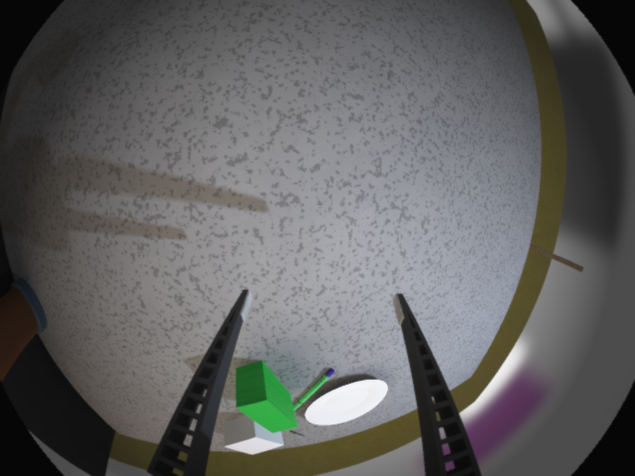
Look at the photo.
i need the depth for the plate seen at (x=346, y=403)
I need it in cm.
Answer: 28.5 cm
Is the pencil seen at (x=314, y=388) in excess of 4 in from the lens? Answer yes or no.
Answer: Yes
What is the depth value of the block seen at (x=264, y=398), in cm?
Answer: 16.7 cm
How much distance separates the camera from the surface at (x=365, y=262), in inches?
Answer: 8.4 in
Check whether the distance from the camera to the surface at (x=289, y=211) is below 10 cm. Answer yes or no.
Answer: No
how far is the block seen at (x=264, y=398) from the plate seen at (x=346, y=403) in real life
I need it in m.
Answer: 0.195 m
